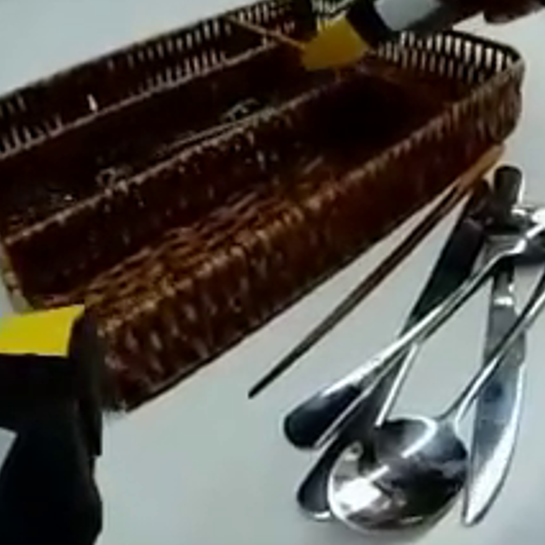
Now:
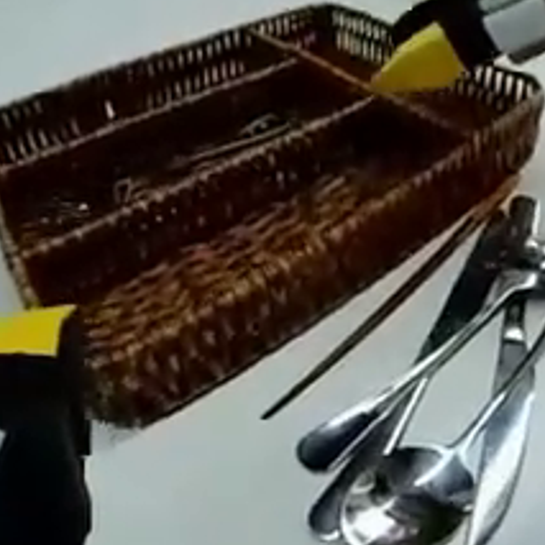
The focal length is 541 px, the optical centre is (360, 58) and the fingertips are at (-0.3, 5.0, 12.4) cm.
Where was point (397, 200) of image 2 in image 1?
[377, 170]
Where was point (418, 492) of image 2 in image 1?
[407, 462]
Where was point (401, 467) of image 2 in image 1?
[390, 438]
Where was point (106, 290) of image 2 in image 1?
[90, 276]
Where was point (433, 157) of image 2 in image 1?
[412, 127]
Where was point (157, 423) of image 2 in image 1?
[143, 405]
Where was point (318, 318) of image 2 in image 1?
[301, 294]
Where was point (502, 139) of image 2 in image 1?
[482, 108]
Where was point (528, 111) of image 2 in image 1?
[508, 80]
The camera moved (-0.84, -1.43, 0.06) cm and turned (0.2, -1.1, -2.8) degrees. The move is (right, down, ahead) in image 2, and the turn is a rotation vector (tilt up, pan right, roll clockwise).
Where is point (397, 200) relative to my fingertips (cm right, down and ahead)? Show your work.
Same point in image 1: (377, 170)
Lens distortion: too large to triangulate
Depth by eye ≈ 26.4 cm
Right of the camera ≈ 1.9 cm
Down from the camera ≈ 7.1 cm
From the fingertips = (right, down, depth) - fingertips = (1.9, 7.1, 26.4) - (-0.3, 5.0, 12.4) = (2.2, 2.1, 14.0) cm
Would closing now pinch that exact spot? no
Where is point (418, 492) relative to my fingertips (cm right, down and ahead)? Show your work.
Same point in image 1: (407, 462)
Lens distortion: too large to triangulate
Depth by eye ≈ 14.2 cm
Right of the camera ≈ 2.0 cm
Down from the camera ≈ 15.0 cm
From the fingertips = (right, down, depth) - fingertips = (2.0, 15.0, 14.2) - (-0.3, 5.0, 12.4) = (2.3, 10.0, 1.8) cm
Would closing now pinch that exact spot? no
